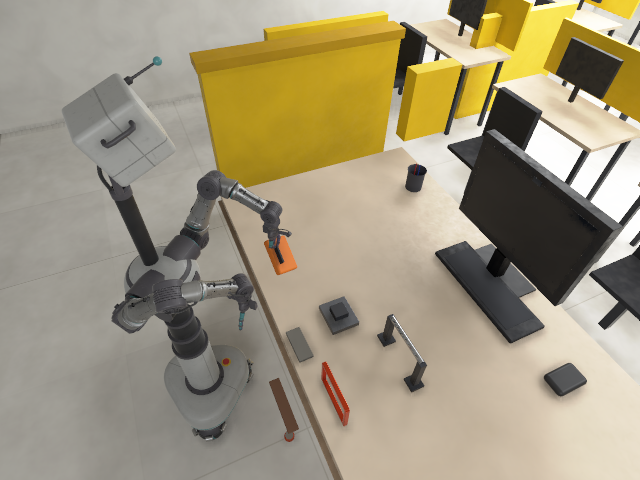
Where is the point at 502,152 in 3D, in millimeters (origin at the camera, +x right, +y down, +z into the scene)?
(706, -339, 1600)

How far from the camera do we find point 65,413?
2.16m

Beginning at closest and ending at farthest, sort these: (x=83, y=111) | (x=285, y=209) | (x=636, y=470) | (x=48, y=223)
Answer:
1. (x=83, y=111)
2. (x=636, y=470)
3. (x=285, y=209)
4. (x=48, y=223)

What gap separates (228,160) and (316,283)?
1311 millimetres

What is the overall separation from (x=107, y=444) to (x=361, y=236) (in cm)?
163.4

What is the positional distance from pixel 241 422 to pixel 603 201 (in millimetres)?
3243

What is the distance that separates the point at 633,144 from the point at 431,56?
2.46 m

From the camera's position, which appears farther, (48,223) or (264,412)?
(48,223)

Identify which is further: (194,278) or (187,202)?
(187,202)

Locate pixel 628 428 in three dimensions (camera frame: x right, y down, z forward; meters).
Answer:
(1.072, 0.655, 1.438)

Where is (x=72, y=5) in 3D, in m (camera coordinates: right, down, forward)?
(-2.064, -1.955, 3.448)

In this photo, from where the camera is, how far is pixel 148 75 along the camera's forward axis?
4.07 metres

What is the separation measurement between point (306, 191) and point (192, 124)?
230.7cm

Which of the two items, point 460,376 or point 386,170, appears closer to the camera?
point 460,376

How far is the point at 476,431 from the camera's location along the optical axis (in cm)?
142.2

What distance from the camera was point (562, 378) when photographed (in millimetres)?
1524

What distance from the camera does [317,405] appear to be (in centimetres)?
147.3

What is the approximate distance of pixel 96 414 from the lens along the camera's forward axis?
215.8 centimetres

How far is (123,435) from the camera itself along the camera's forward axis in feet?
6.86

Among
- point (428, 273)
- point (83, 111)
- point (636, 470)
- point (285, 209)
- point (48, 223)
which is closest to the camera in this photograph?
point (83, 111)

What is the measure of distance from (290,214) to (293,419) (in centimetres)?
103.5

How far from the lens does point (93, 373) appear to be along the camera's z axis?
2309mm

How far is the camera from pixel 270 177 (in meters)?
3.01
